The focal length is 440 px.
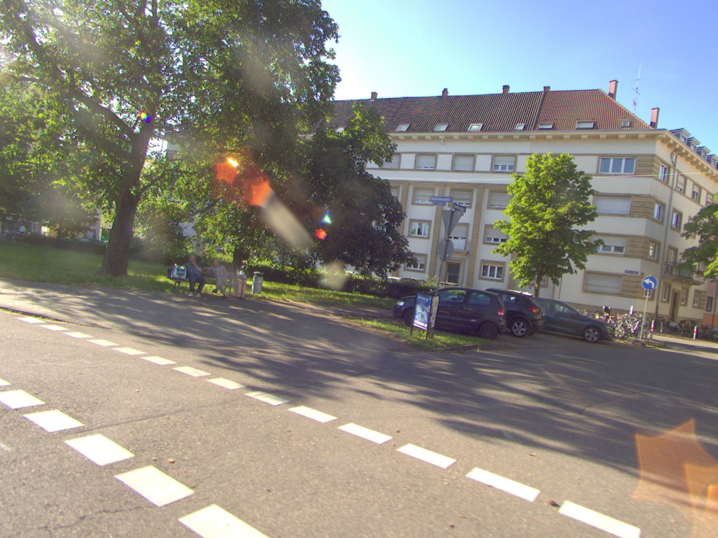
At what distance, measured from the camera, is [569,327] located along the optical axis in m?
17.4

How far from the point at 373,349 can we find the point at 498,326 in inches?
218

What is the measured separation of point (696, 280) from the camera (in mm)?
40816

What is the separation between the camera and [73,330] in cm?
767

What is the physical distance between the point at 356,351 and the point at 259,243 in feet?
33.4

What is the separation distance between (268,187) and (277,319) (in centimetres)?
848

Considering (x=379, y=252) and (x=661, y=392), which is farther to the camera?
(x=379, y=252)

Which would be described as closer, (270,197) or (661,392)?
(661,392)

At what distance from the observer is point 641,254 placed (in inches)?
1324

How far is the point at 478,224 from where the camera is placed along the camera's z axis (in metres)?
39.6

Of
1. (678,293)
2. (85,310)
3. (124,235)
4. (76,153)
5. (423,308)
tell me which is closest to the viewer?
(85,310)

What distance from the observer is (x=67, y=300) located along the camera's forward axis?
34.3 feet

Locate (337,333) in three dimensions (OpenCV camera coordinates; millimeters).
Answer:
(-525, 1554, 11072)

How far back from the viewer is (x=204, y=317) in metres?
10.5

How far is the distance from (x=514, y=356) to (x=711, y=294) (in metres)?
46.1

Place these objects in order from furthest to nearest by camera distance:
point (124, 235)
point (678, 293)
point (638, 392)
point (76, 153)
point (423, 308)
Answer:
point (678, 293)
point (76, 153)
point (124, 235)
point (423, 308)
point (638, 392)

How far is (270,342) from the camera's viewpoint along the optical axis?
9155mm

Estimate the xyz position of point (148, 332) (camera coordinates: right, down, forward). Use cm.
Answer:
(-390, 115, 847)

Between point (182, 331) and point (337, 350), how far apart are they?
3071mm

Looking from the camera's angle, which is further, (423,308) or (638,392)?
(423,308)

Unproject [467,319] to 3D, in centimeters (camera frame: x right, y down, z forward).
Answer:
(344, 155, 1377)

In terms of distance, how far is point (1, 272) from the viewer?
13547mm

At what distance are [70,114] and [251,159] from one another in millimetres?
6371
